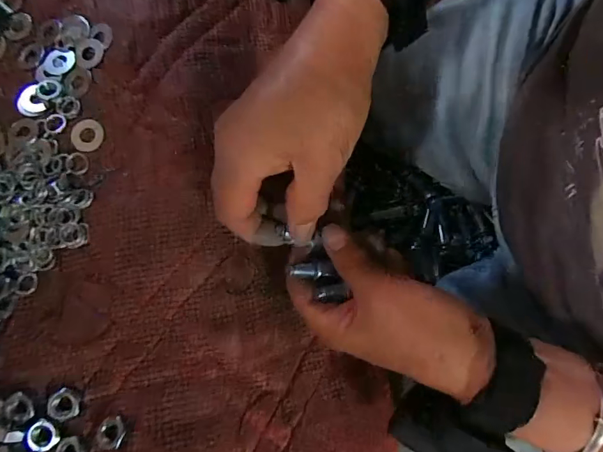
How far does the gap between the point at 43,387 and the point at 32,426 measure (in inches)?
0.80

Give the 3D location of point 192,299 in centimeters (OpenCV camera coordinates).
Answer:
(-6.6, 4.5, 25.9)

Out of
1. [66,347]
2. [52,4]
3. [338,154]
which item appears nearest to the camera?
[338,154]

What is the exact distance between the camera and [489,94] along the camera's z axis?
356mm

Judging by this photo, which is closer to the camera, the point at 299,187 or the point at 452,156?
the point at 299,187

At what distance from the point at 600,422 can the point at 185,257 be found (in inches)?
9.36

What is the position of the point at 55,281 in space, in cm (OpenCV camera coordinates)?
(-14.8, 3.3, 25.7)

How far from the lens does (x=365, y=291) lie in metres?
0.238

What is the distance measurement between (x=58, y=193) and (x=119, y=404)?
134mm

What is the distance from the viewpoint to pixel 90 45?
295 mm

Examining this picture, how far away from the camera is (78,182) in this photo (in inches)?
10.84

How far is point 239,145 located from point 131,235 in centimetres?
10.0

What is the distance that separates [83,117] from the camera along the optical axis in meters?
0.285

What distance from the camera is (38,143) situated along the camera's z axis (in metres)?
0.280

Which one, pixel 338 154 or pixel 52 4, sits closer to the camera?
pixel 338 154

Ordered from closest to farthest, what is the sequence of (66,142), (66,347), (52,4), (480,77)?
(66,347) < (66,142) < (52,4) < (480,77)

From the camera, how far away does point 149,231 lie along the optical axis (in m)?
0.261

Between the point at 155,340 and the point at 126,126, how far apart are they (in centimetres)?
13.8

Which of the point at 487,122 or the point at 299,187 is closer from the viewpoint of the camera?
the point at 299,187

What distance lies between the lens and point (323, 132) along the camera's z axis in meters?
0.207

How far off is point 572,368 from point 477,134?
0.693 ft

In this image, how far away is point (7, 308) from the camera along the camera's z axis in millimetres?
255

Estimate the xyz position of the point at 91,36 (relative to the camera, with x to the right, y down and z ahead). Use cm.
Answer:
(-14.6, -13.1, 29.7)
